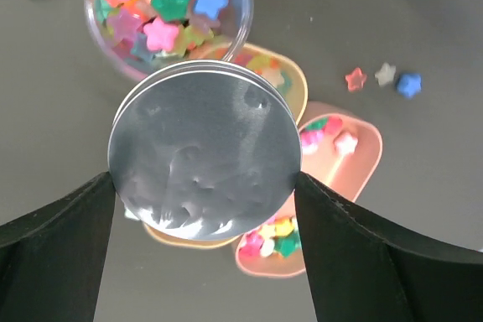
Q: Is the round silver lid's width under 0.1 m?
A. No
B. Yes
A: B
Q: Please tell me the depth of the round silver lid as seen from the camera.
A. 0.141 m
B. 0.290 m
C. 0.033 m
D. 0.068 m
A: A
